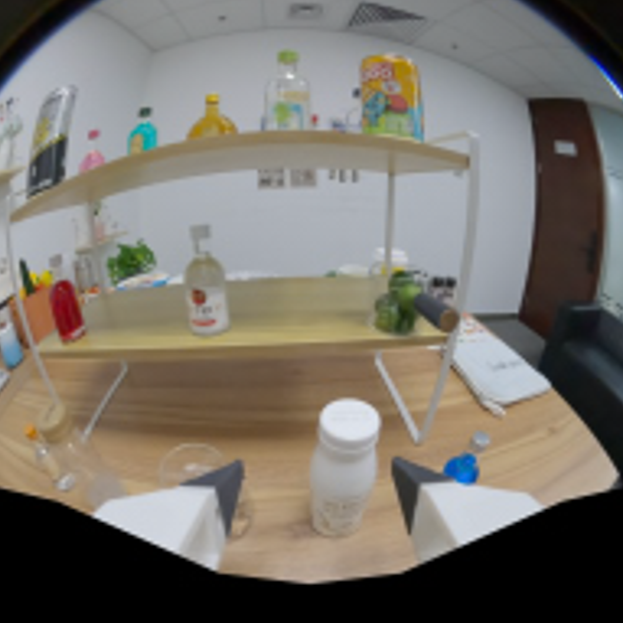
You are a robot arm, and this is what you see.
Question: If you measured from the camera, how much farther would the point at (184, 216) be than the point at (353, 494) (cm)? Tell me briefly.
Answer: 167 cm more distance.

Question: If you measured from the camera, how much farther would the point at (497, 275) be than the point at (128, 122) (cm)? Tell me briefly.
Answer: 98 cm more distance.

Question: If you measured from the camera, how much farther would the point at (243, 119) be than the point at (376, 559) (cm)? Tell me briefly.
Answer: 144 cm more distance.

